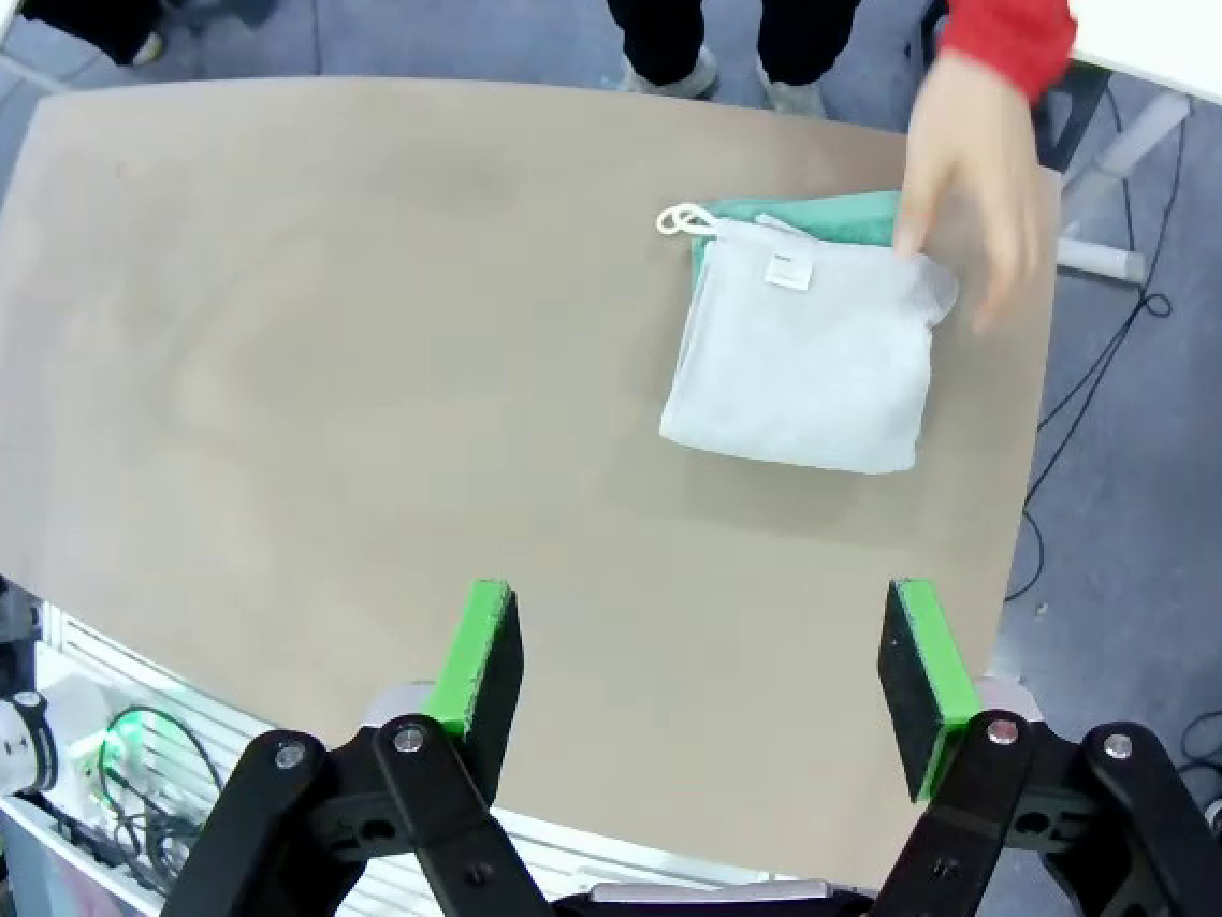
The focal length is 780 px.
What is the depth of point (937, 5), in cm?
127.3
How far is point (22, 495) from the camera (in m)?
0.673
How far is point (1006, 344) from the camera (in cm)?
56.3
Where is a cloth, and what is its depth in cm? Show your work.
Pixel: (802, 370)
Endpoints: (690, 304), (929, 345)
Size in pixels = sqrt((929 - 690)^2 + (345 - 304)^2) = 242 px
Actual size ≈ 16.8 cm
Distance from the camera = focal length * actual size / size in pixels = 780 * 16.8 / 242 = 54.1 cm
